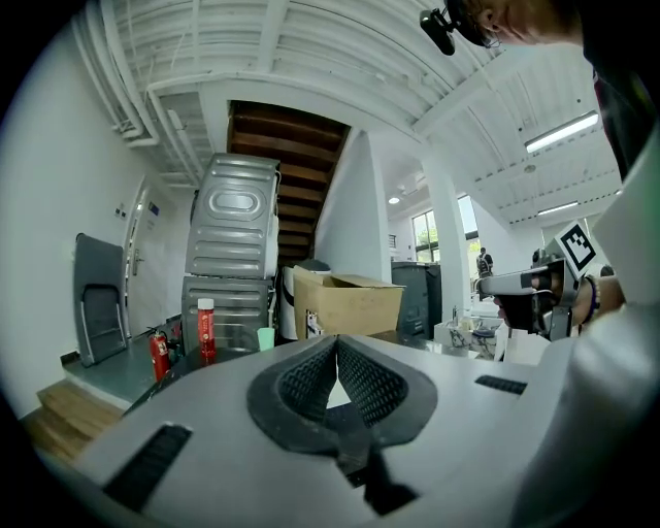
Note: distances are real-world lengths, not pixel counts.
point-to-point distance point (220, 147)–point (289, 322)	1.98 metres
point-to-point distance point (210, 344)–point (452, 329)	1.33 metres
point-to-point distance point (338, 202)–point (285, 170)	0.75 metres
